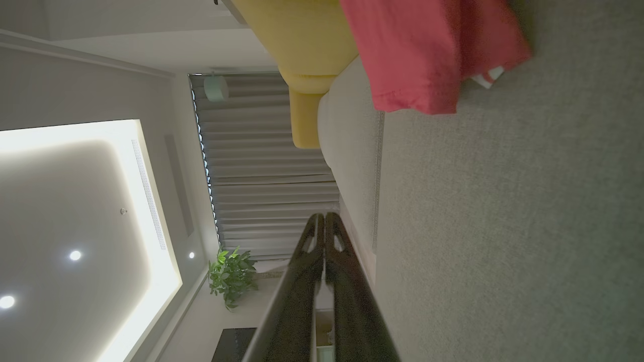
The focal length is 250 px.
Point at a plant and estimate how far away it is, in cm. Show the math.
Pixel: (231, 272)
Endpoints: (210, 293), (251, 259)
Size in pixels = sqrt((251 - 210)^2 + (293 - 259)^2) = 53 px
True size: about 71.1 cm
Depth = focal length * true size / size in pixels = 250 * 71.1 / 53 = 335.4 cm
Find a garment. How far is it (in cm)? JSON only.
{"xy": [432, 43], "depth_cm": 13.6}
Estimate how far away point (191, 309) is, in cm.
328.9
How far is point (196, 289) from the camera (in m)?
3.646
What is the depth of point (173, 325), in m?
3.007
